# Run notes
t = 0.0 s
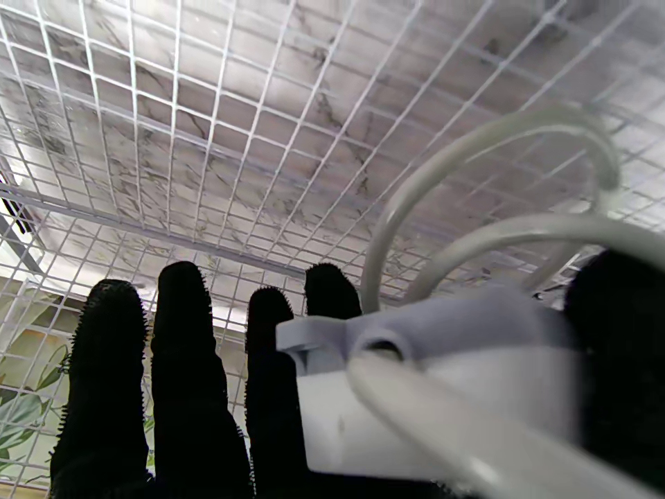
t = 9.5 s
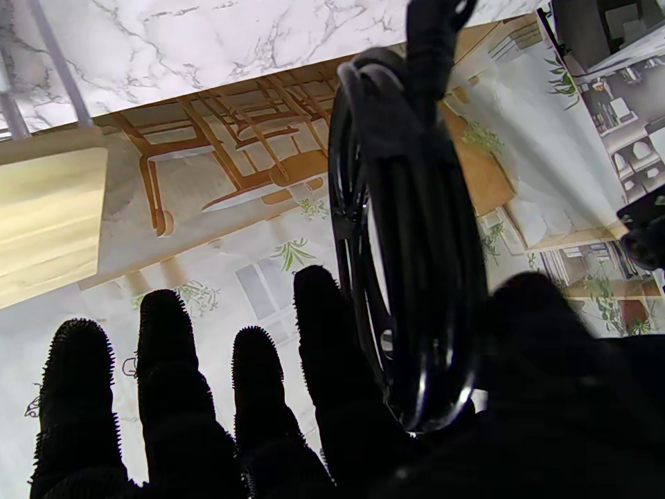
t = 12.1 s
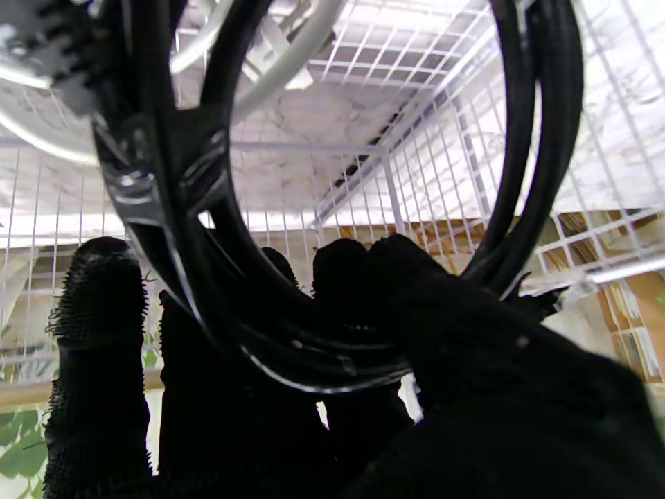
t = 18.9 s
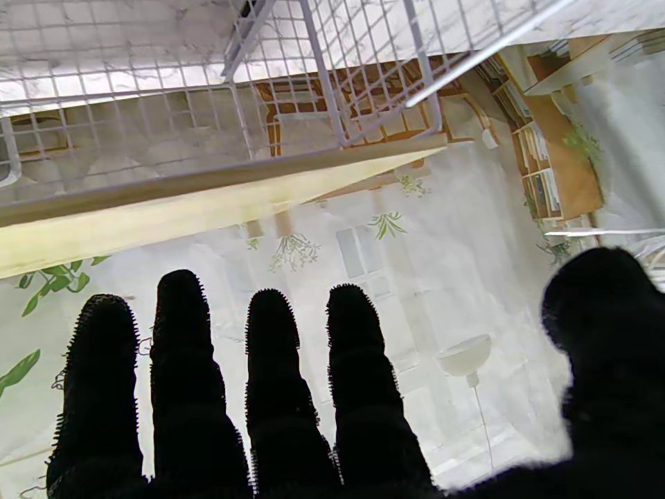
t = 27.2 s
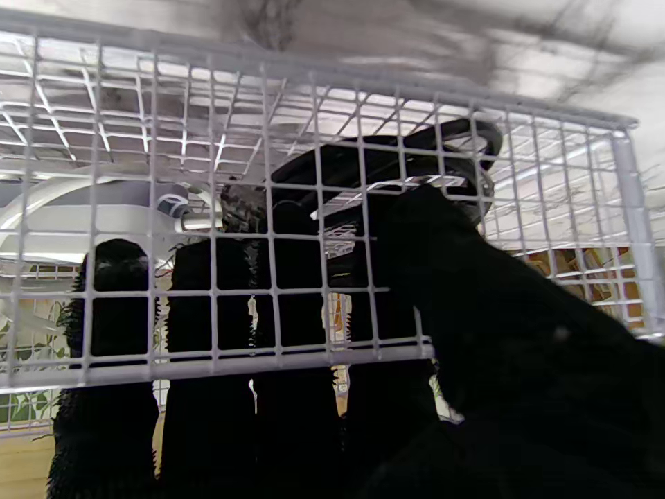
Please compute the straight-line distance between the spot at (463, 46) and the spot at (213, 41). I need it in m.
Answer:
0.087 meters
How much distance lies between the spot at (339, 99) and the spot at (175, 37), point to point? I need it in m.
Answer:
0.065 meters
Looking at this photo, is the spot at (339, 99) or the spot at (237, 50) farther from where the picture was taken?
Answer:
The spot at (339, 99)
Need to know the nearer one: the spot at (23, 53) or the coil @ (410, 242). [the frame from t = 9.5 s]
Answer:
The coil @ (410, 242)
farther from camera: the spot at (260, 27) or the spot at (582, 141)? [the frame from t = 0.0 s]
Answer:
The spot at (582, 141)
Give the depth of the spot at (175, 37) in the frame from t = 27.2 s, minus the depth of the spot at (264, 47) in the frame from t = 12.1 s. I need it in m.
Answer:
-0.044 meters
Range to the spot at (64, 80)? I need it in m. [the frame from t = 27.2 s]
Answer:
0.126 meters
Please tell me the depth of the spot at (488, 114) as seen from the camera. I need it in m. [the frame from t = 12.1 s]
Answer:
0.330 meters
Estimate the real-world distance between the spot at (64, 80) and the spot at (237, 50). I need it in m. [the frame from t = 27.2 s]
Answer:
0.065 meters
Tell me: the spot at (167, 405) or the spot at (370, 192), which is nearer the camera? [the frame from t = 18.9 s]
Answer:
The spot at (167, 405)
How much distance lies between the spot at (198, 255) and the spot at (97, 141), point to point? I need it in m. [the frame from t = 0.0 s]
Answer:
0.120 meters
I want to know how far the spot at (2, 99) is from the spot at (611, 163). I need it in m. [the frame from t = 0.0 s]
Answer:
0.261 meters
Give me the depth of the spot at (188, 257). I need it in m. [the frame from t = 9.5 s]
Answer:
0.622 meters
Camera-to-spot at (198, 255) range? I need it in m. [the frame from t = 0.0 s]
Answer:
0.281 meters
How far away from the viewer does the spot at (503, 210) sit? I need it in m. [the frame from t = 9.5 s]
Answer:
1.060 meters
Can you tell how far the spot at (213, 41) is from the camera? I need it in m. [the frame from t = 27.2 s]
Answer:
0.121 meters
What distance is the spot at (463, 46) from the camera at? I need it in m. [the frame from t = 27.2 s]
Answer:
0.141 meters
